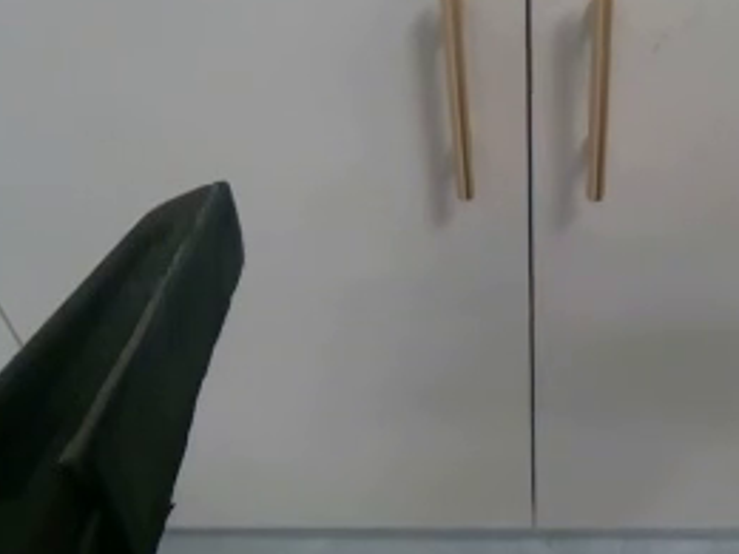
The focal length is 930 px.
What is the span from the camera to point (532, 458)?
0.865 meters

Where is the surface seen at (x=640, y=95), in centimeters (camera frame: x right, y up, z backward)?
(16.9, 11.3, -55.4)

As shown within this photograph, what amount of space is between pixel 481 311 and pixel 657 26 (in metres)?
0.277

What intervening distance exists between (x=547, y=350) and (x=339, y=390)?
18.3 cm

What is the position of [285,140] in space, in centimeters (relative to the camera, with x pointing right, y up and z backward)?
(-5.1, 8.9, -61.6)

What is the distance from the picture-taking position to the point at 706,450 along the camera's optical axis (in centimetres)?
82.7

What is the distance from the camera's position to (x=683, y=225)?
2.066 feet

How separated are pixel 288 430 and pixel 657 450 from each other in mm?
338

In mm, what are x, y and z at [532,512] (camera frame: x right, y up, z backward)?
(169, -240, -935)

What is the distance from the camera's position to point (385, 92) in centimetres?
57.8

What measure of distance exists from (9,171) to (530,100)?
351 mm

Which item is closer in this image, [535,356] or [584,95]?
[584,95]

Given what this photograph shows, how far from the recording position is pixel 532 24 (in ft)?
1.733

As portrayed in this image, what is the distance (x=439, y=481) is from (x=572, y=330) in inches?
10.08

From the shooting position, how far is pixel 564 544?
1.061m

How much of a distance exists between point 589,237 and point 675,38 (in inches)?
6.72

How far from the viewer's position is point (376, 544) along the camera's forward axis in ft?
3.613

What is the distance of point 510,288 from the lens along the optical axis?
0.697 m

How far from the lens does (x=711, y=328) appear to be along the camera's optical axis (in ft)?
2.311
